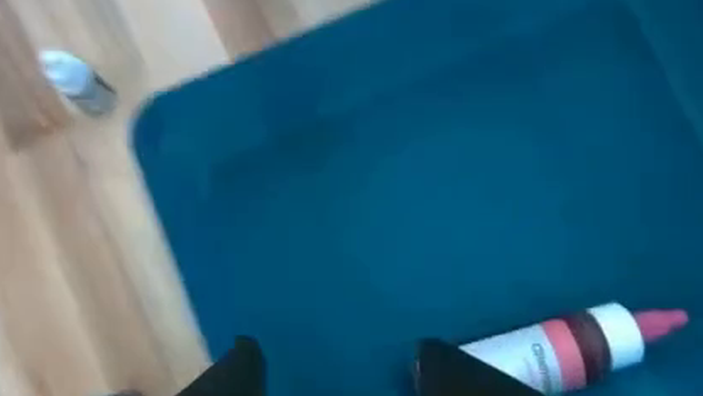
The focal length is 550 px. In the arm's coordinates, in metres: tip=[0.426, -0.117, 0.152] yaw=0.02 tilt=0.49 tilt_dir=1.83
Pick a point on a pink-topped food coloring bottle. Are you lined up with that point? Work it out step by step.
Pink-topped food coloring bottle: pixel (572, 346)
Where the gripper would land: (354, 338)
Error right in the image: about 0.091 m
Error up in the image: about -0.003 m
Image right, in the arm's axes = (cos(yaw), sin(yaw)) = (cos(0.02), sin(0.02)) = (1.000, 0.020)
Image up, in the arm's axes = (-sin(yaw), cos(yaw)) = (-0.020, 1.000)
Move = error right * image right + error up * image up = 0.091 * (1.000, 0.020) + (-0.003) * (-0.020, 1.000) = (0.091, -0.001) m
New position = tip + move = (0.426, -0.117) + (0.091, -0.001) = (0.517, -0.118) m
Distance to move = sqrt(0.091^2 + (-0.001)^2) = 0.091 m
Lined up (within 0.02 m)? 0.091 >= 0.02, so no
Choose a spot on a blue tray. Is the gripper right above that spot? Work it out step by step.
Blue tray: pixel (458, 159)
Where the gripper would land: (354, 338)
Error right in the image: about 0.054 m
Error up in the image: about 0.088 m
Image right, in the arm's axes = (cos(yaw), sin(yaw)) = (cos(0.02), sin(0.02)) = (1.000, 0.020)
Image up, in the arm's axes = (-sin(yaw), cos(yaw)) = (-0.020, 1.000)
Move = error right * image right + error up * image up = 0.054 * (1.000, 0.020) + 0.088 * (-0.020, 1.000) = (0.052, 0.089) m
New position = tip + move = (0.426, -0.117) + (0.052, 0.089) = (0.478, -0.028) m
Distance to move = sqrt(0.052^2 + 0.089^2) = 0.103 m
Lined up (within 0.02 m)? 0.103 >= 0.02, so no
